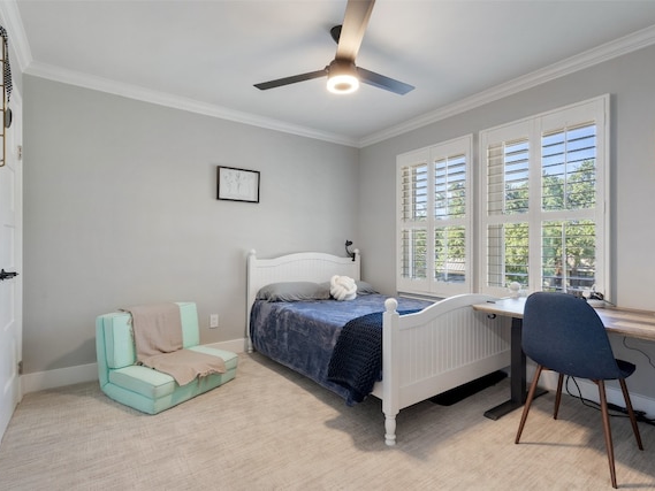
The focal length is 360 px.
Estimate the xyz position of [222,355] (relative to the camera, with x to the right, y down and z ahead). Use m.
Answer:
(-0.85, 0.90, 2.96)

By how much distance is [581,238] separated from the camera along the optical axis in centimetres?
260

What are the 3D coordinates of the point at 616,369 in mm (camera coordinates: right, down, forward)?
(1425, 612, 1753)

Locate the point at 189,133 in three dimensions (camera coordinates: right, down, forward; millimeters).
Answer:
(-1336, -1083, 3539)

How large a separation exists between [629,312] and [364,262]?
275 centimetres

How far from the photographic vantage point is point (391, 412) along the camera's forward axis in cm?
209

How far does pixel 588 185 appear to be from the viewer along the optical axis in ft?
8.44

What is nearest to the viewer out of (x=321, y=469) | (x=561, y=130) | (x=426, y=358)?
(x=321, y=469)

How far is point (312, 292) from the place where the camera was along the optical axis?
3729 mm

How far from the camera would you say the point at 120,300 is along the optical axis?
3.21 m

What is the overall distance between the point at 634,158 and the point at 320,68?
90.8 inches

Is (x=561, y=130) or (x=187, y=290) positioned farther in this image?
(x=187, y=290)

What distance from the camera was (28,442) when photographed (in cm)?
212

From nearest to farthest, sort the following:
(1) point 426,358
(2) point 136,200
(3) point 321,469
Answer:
(3) point 321,469 < (1) point 426,358 < (2) point 136,200

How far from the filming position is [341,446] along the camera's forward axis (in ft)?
6.79

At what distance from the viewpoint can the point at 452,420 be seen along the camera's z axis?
7.74 ft

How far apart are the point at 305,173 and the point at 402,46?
2.03 m

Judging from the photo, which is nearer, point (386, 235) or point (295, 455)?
point (295, 455)

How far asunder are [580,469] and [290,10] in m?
2.97

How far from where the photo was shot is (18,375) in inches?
107

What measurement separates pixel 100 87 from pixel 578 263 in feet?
13.4

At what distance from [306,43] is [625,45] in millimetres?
2149
